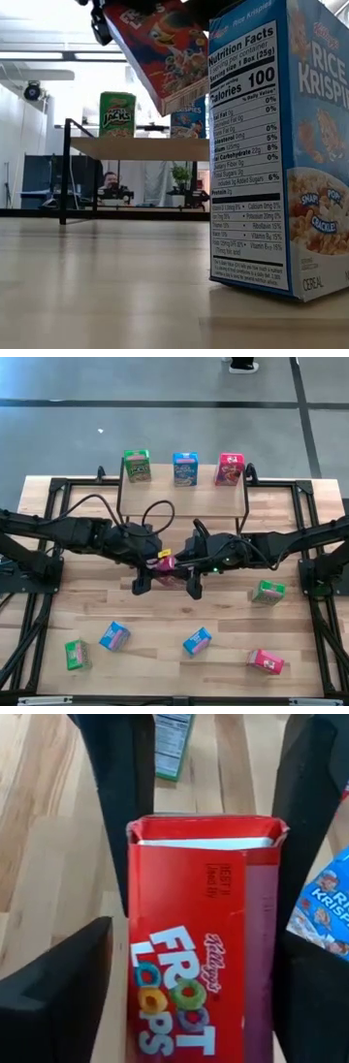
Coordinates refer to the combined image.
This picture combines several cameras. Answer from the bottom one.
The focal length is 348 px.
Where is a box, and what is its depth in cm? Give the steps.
Pixel: (200, 944)
Endpoints: (128, 939), (272, 939)
Span in pixels = 272 − 128 = 144 px
Physical span ≈ 3.2 cm
Depth = focal length × physical span ÷ span in pixels = 348 × 3.2 ÷ 144 = 7.7 cm
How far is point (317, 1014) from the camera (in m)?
0.07
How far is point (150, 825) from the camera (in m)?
0.08
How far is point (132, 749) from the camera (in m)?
0.09
